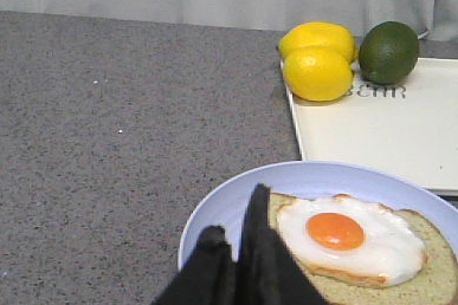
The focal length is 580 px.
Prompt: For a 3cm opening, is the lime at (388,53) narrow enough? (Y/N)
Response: N

